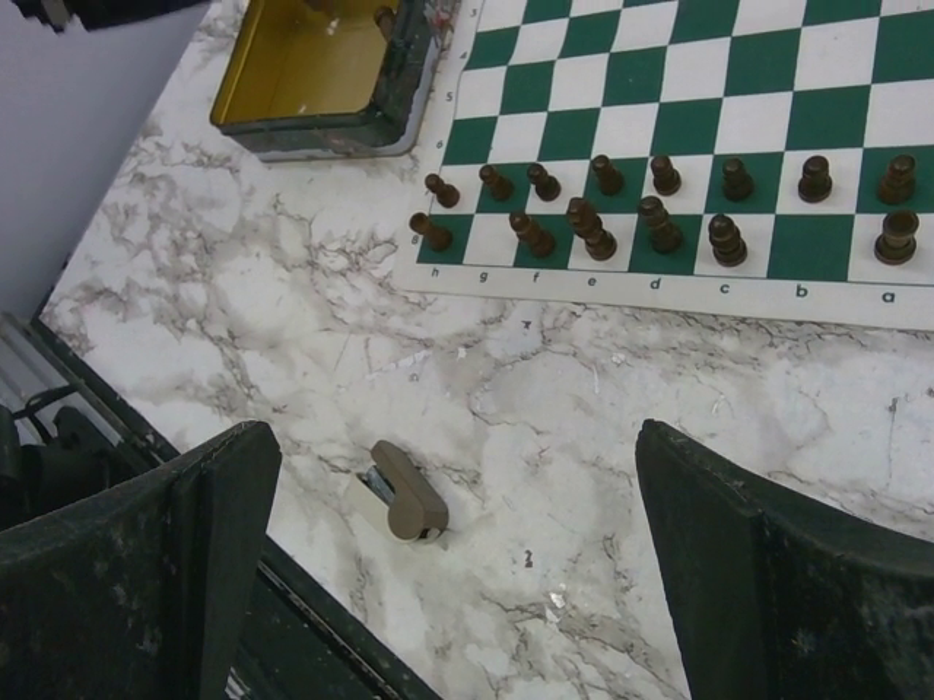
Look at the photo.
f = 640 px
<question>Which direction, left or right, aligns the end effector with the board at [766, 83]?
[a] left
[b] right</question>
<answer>b</answer>
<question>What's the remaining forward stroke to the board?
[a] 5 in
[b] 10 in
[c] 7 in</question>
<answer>b</answer>
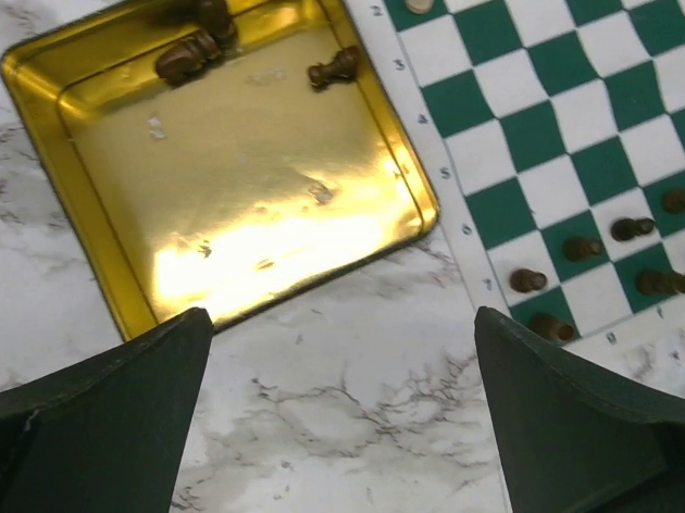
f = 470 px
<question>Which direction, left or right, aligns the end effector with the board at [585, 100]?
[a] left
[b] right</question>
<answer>b</answer>
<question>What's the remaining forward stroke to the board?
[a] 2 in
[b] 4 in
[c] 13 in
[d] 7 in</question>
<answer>d</answer>
